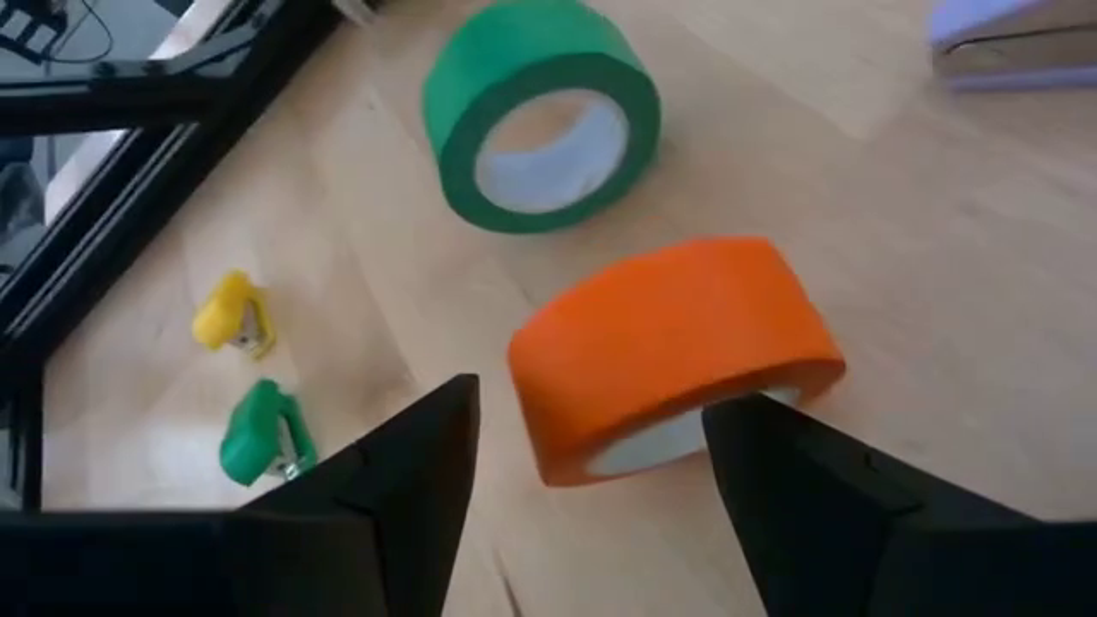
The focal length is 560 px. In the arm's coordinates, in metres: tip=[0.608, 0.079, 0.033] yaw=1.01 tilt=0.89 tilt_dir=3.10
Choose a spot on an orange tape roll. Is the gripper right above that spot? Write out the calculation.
Orange tape roll: at (677, 350)
Going straight down, the gripper lands at: (599, 403)
Offset right in the picture ≈ 0.022 m
Offset up in the picture ≈ 0.003 m
Picture right, in the arm's axes = (cos(yaw), sin(yaw)) = (cos(1.01), sin(1.01)) = (0.532, 0.847)
Picture up, in the arm's axes = (-sin(yaw), cos(yaw)) = (-0.847, 0.532)
Move = offset right · picture right + offset up · picture up = 0.022 · (0.532, 0.847) + 0.003 · (-0.847, 0.532) = (0.009, 0.020) m
Target = tip + move = (0.608, 0.079) + (0.009, 0.020) = (0.617, 0.099) m
Length of the move = √(0.009² + 0.020²) = 0.022 m
Lined up (within 0.02 m)? 0.022 ≥ 0.02, so no
